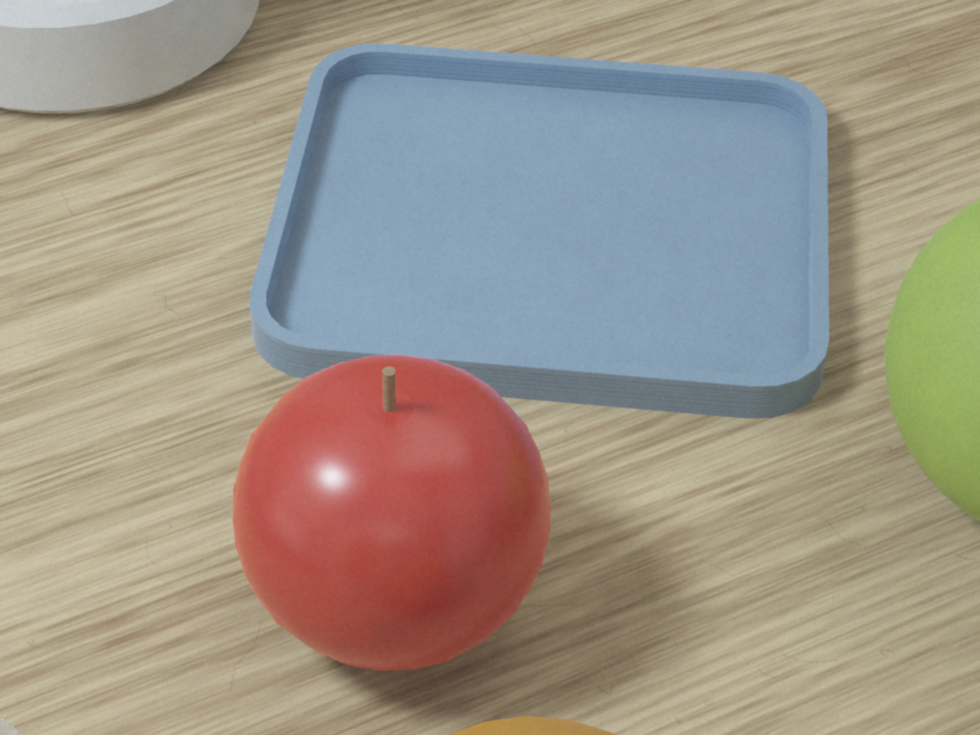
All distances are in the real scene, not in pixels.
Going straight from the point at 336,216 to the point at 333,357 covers 2.3 inches.
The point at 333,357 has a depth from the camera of 20.0 inches.
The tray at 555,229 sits 21.7 inches from the camera.
